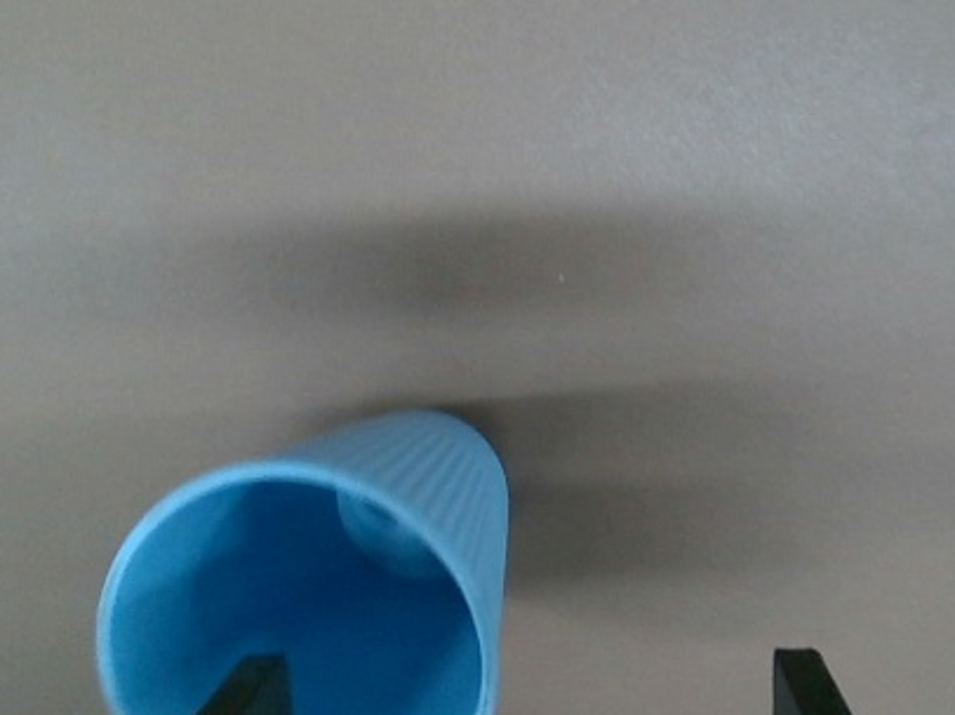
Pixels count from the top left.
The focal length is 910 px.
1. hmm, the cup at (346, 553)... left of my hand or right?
Left
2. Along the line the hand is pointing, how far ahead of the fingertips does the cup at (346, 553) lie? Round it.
0.12 metres
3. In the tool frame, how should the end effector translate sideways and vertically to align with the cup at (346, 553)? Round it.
Left 0.07 metres, down 0.02 metres
